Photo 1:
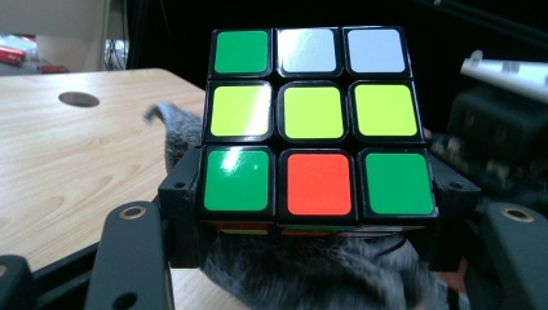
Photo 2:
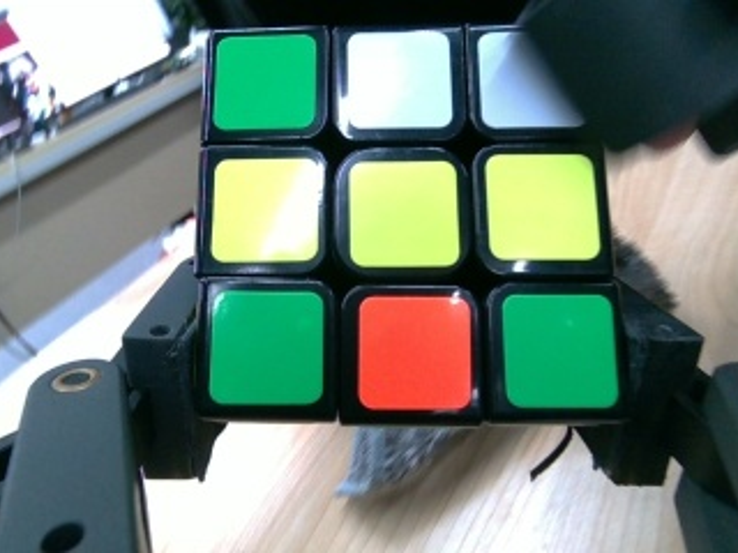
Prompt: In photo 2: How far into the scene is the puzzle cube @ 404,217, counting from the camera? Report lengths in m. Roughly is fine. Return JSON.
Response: {"answer_m": 0.08}

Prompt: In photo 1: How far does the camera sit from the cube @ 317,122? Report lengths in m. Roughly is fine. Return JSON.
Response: {"answer_m": 0.08}

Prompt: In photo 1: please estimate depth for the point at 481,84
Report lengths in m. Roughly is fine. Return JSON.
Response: {"answer_m": 0.16}

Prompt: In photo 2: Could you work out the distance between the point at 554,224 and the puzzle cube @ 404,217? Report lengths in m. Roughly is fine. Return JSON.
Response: {"answer_m": 0.02}

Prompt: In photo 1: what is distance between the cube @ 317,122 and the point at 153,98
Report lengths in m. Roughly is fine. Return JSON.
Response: {"answer_m": 0.47}

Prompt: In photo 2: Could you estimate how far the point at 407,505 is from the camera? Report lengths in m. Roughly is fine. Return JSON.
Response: {"answer_m": 0.19}

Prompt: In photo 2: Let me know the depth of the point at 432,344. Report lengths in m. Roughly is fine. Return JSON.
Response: {"answer_m": 0.07}

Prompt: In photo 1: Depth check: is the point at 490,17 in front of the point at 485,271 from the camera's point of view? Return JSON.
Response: {"answer": false}

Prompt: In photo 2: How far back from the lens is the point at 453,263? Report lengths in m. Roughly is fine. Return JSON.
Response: {"answer_m": 0.07}

